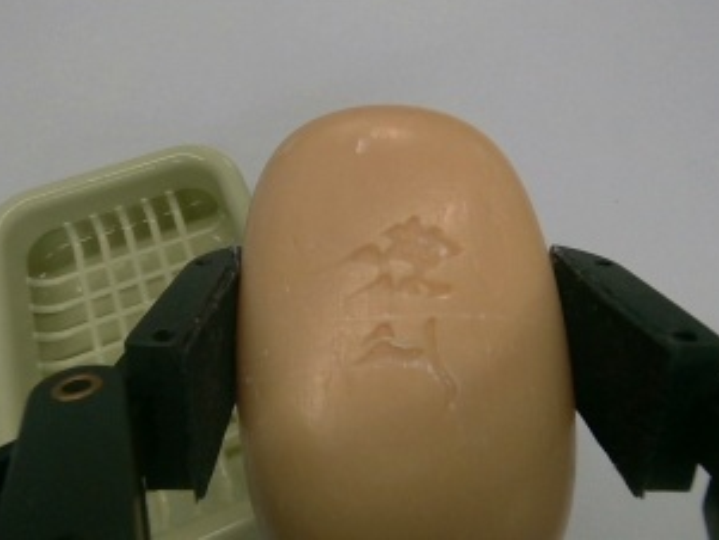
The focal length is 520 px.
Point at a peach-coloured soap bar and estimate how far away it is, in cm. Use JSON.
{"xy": [407, 400], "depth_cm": 7.2}
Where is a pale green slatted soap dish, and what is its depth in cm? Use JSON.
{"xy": [87, 244], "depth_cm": 17.6}
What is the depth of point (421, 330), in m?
0.076
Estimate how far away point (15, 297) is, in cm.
15.5
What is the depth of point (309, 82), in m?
0.233
